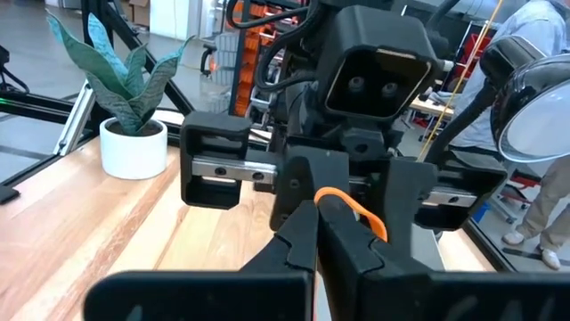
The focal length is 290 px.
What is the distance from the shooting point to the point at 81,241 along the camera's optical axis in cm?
33.2

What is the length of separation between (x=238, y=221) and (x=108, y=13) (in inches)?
15.67

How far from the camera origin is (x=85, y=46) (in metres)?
0.343

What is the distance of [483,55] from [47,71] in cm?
396.7

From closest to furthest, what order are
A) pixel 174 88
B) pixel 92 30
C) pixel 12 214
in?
1. pixel 12 214
2. pixel 92 30
3. pixel 174 88

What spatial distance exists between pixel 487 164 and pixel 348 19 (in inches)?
4.58

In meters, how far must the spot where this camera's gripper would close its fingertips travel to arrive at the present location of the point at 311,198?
0.032

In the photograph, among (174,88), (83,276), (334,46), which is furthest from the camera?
(174,88)

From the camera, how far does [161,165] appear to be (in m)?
0.485

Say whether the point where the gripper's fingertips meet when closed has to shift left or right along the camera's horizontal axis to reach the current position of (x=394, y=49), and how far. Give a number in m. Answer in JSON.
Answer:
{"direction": "right", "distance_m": 0.040}

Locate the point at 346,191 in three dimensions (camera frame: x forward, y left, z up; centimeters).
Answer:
(13.6, -2.8, -1.4)

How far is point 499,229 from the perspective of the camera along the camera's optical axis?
2303 mm

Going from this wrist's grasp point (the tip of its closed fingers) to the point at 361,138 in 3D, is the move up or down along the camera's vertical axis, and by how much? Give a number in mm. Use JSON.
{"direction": "up", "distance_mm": 32}

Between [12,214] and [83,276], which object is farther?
[12,214]

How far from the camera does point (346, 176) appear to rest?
13.9 cm

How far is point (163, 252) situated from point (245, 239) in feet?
0.342

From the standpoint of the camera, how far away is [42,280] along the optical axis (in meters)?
0.282

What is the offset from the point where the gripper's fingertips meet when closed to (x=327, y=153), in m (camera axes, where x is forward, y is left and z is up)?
(0.031, -0.009, 0.023)

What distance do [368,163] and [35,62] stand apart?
14.176 ft

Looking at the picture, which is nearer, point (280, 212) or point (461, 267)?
point (280, 212)

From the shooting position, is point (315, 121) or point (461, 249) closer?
point (315, 121)

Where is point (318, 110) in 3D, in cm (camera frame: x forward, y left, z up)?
(17.0, -1.9, 3.1)

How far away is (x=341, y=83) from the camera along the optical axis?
0.488 feet

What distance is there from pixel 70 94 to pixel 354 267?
336.2cm

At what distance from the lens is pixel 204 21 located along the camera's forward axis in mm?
4757

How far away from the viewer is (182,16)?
4667mm

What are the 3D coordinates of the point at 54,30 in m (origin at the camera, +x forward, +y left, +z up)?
(0.366, 0.298, 0.169)
